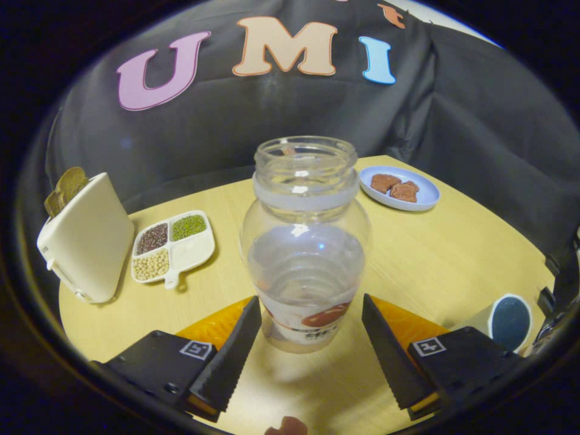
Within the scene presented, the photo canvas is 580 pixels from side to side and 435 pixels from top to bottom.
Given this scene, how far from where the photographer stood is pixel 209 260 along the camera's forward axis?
0.263 meters

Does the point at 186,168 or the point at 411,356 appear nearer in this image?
the point at 411,356

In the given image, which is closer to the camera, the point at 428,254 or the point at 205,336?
the point at 205,336

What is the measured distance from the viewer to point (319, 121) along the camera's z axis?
576 millimetres

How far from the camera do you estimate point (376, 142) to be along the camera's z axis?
2.315 feet

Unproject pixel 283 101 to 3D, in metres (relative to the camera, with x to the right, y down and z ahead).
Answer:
(-0.032, -0.392, 0.493)

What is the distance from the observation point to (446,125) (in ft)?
2.041

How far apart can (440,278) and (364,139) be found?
657mm

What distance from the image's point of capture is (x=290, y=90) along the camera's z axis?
1.556 ft

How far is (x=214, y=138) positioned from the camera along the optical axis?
1.602 ft

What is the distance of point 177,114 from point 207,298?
50.9 cm

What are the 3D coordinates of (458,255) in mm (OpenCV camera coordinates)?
(268, 69, 227)

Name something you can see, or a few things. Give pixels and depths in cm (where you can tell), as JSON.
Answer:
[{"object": "orange coaster", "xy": [401, 323], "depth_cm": 8.4}, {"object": "bottle", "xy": [304, 241]}]

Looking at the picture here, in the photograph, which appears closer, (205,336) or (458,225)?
(205,336)

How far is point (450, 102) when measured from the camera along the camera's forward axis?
53.3 cm

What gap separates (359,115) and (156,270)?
30.33 inches

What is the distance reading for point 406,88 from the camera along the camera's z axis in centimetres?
57.0

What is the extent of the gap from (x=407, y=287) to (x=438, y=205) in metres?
0.263
